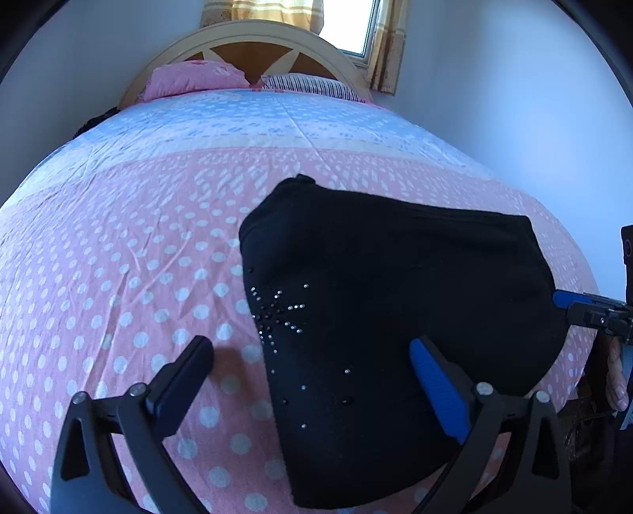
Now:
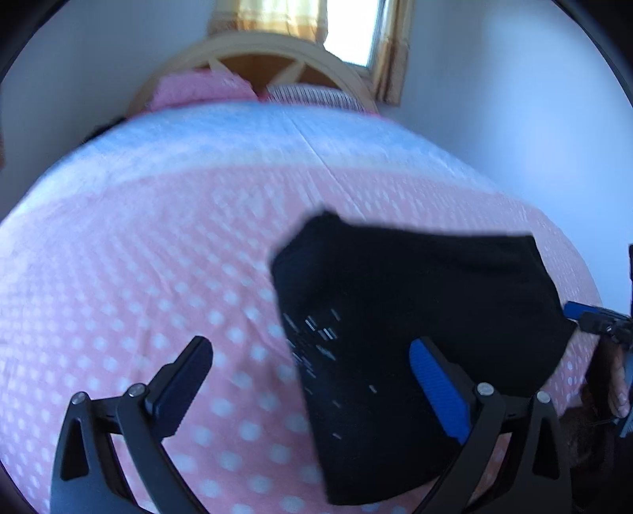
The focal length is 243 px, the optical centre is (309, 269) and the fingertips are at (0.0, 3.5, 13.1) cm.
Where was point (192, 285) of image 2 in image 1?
[164, 262]
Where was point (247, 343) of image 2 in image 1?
[213, 321]
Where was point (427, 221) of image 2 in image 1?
[417, 199]
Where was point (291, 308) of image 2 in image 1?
[259, 281]
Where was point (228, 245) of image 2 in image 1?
[205, 224]
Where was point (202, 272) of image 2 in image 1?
[175, 250]
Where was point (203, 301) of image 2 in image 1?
[173, 278]
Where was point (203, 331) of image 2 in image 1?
[170, 308]
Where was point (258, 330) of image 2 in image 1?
[225, 307]
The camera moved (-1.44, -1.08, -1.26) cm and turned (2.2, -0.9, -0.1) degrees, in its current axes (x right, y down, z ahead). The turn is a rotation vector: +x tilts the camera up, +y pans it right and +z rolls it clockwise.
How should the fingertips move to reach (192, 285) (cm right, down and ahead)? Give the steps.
Same point in image 1: (164, 262)
Lens distortion: too large to triangulate
Depth ~ 16.5 cm
Right of the camera ~ -8.6 cm
Down from the camera ~ 1.2 cm
Offset = (right, down, depth) - fingertips = (-8.6, 1.2, 16.5) - (0.0, 3.5, 13.1) = (-8.6, -2.3, 3.4) cm
Would the fingertips close on that exact spot? no
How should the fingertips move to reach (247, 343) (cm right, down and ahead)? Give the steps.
Same point in image 1: (213, 321)
Lens distortion: too large to triangulate
Depth ~ 13.9 cm
Right of the camera ~ -3.7 cm
Down from the camera ~ 4.5 cm
Offset = (right, down, depth) - fingertips = (-3.7, 4.5, 13.9) - (0.0, 3.5, 13.1) = (-3.7, 1.0, 0.8) cm
Would the fingertips close on that exact spot? maybe
